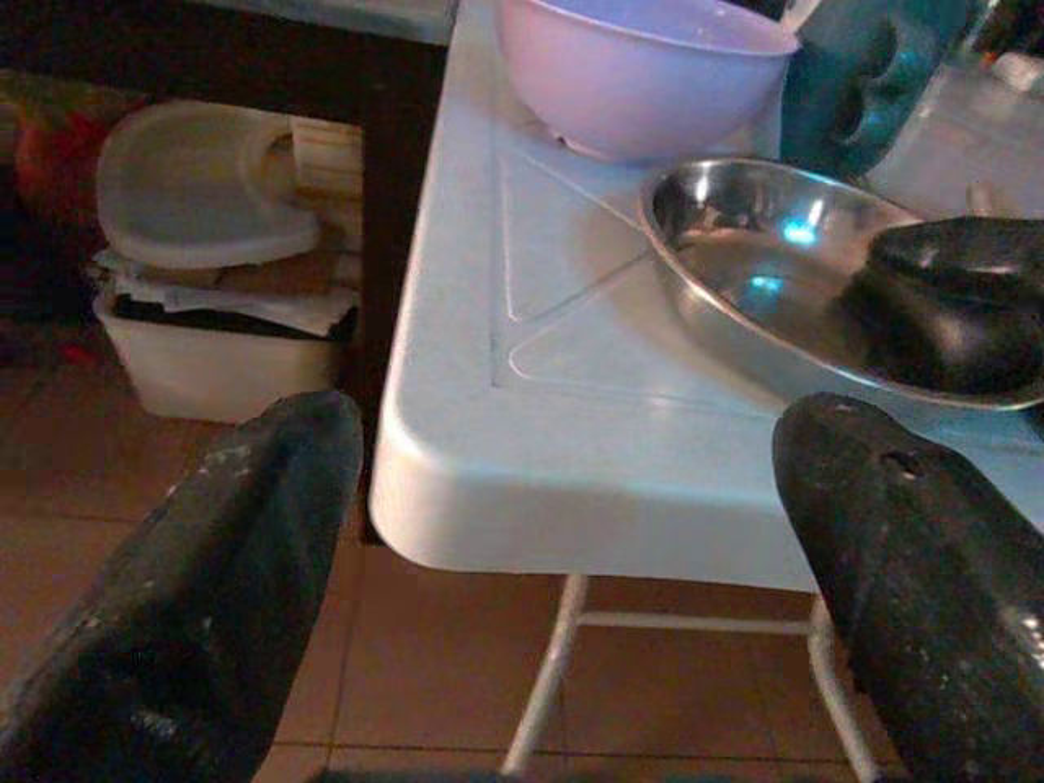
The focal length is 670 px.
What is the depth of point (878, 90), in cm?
29.1
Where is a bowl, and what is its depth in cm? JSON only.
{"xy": [650, 80], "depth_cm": 26.1}
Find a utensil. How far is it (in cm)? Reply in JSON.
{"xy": [759, 240], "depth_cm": 27.3}
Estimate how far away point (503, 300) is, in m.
0.215
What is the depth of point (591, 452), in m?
0.171
